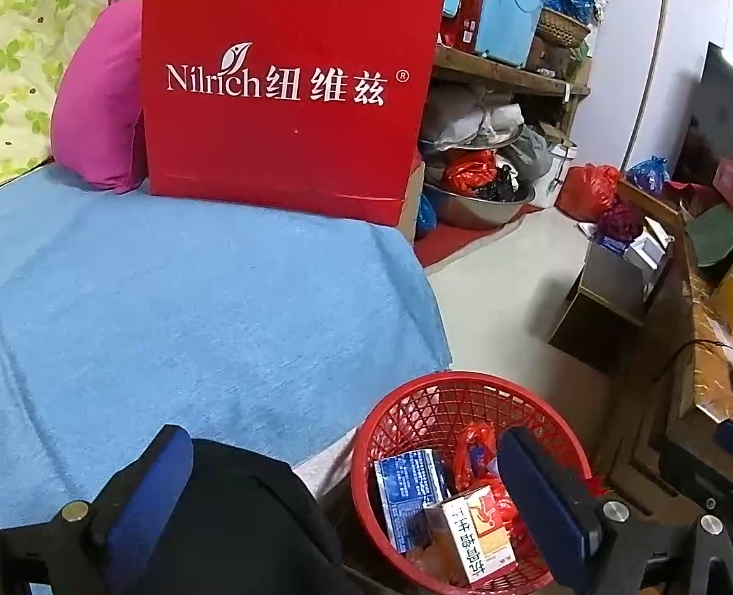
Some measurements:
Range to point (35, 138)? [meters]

Around 0.638 m

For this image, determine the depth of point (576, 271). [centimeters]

Around 137.7 cm

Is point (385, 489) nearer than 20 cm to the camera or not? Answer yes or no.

No

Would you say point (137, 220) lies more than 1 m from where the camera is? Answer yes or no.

No

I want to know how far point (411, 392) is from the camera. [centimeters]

Around 38.5 cm

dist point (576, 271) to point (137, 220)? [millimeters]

Around 1463 mm

